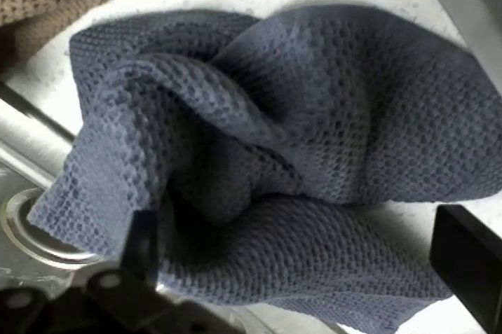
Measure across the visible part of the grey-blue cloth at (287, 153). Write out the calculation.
Actual span ≈ 12.2 cm
Edges: (253, 302), (322, 6)
Span in the image = √((322 - 253)² + (302 - 6)²) = 304 px
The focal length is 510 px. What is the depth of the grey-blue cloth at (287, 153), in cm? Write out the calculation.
Depth = focal length · actual span / span in the image = 510 · 12.2 / 304 = 20.5 cm
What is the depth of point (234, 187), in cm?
22.0
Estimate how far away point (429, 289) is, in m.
0.26
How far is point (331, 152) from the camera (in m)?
0.21
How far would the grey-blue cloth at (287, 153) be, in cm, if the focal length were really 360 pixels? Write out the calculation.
Depth = focal length · actual span / span in the image = 360 · 12.2 / 304 = 14.4 cm
